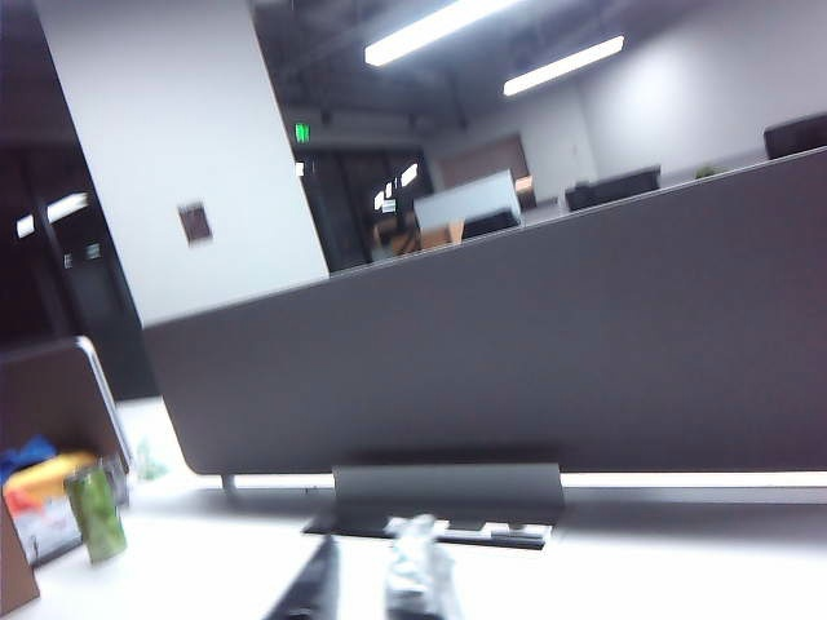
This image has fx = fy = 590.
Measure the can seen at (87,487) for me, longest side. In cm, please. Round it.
Roughly 15 centimetres at its longest.
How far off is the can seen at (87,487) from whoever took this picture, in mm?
915 millimetres from the camera.
